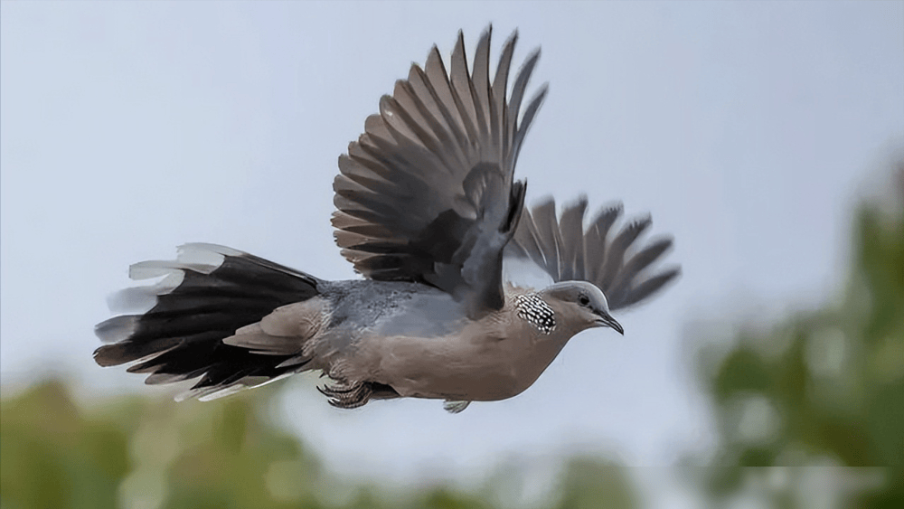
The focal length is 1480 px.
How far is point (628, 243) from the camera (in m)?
0.988
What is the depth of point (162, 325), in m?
0.819
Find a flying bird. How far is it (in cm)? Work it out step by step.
Pixel: (406, 263)
Opposite edges: (98, 362), (645, 218)
Size in the image = √((645 - 98)² + (362 - 218)²) = 566 px
Actual size ≈ 31.0 cm
Distance from the camera = focal length · actual size / size in the image = 1480 · 31.0 / 566 = 81.1 cm
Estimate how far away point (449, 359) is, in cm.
79.3
